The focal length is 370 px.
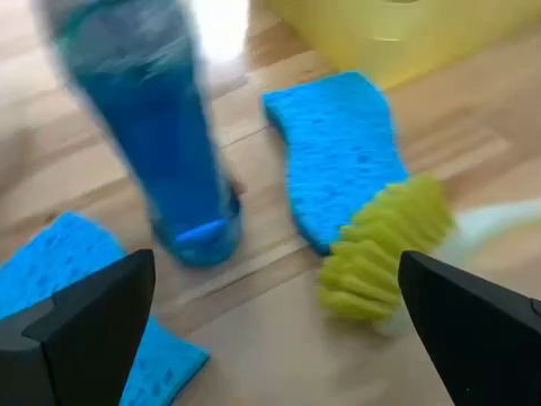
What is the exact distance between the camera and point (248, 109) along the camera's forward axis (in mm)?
243

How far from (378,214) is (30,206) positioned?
196 millimetres

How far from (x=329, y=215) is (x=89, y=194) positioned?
0.141 meters

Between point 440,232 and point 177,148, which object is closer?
point 177,148

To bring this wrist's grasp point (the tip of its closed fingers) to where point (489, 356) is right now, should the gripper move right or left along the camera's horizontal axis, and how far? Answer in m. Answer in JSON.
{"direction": "right", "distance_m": 0.040}

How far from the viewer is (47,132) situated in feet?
0.772

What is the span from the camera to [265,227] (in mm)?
203

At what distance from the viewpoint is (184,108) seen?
0.106 metres

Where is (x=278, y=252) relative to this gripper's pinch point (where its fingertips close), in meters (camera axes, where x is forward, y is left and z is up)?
(0.086, 0.000, -0.006)

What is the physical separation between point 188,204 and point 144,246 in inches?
2.96

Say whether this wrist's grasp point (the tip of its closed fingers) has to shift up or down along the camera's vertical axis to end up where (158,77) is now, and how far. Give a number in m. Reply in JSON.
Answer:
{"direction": "up", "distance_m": 0.053}

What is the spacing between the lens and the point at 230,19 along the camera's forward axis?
28.8 centimetres

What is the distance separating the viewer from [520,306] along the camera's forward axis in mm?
75

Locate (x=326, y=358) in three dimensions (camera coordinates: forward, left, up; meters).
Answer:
(0.171, -0.026, -0.072)

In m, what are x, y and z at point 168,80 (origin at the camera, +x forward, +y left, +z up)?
(0.096, 0.027, 0.033)

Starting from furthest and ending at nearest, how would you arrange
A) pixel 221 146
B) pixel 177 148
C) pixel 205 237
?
pixel 221 146 → pixel 205 237 → pixel 177 148

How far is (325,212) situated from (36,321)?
0.474 ft

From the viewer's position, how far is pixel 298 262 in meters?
0.193

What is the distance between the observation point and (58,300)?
0.067 metres

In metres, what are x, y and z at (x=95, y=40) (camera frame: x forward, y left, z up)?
(0.087, 0.043, 0.040)

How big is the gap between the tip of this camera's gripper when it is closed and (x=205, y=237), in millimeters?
59

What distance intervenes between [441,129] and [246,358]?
0.588ft

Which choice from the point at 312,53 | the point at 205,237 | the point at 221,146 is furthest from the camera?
the point at 312,53

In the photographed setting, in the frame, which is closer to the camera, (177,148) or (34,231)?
(177,148)

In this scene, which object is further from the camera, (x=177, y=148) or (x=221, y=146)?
(x=221, y=146)

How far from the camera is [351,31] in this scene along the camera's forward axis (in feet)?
0.844

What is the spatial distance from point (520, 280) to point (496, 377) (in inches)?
5.54
